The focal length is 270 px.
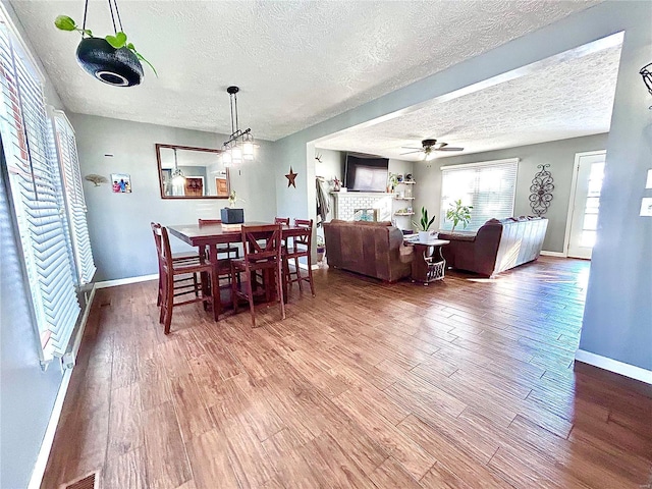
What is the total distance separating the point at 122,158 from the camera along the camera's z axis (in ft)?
13.2

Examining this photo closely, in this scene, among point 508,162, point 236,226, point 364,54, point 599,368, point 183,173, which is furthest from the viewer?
point 508,162

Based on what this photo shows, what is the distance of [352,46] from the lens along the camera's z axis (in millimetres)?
2223

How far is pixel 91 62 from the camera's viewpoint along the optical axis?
53.5 inches

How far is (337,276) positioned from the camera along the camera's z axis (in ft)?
14.4

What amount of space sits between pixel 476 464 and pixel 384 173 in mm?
6659

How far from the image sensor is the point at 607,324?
189cm

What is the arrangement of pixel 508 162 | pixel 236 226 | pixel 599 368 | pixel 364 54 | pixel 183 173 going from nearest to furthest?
1. pixel 599 368
2. pixel 364 54
3. pixel 236 226
4. pixel 183 173
5. pixel 508 162

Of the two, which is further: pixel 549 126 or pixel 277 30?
pixel 549 126

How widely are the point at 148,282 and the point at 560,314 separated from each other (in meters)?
5.46

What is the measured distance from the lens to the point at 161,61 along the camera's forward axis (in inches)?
94.1

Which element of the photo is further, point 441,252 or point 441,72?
point 441,252

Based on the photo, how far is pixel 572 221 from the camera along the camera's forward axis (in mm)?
5582

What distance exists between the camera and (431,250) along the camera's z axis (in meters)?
3.92

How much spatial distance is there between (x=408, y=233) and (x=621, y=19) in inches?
160

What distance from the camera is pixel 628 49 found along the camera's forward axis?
1.69m

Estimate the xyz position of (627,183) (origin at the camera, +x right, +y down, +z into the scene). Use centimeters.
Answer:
(195, -39, 175)

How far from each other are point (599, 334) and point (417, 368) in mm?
1319

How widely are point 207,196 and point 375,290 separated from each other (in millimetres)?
3331

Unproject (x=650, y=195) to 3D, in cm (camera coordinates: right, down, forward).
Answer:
(201, -31, 167)

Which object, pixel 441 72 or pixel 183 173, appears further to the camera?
pixel 183 173

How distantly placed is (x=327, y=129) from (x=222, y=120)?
1.60 meters

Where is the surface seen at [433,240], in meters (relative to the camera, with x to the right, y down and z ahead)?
(1.63, -0.05, 4.08)
